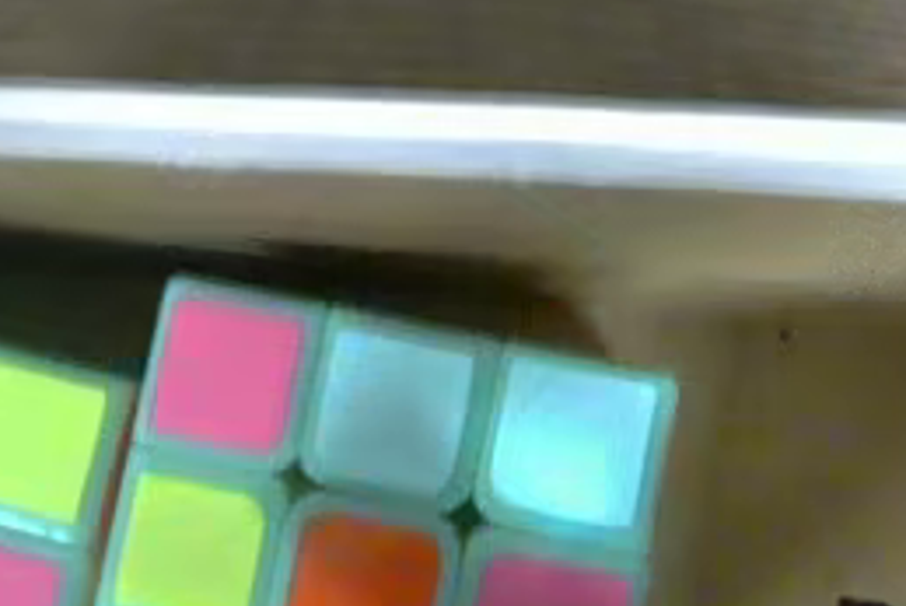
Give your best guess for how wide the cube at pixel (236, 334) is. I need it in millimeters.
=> 17 mm
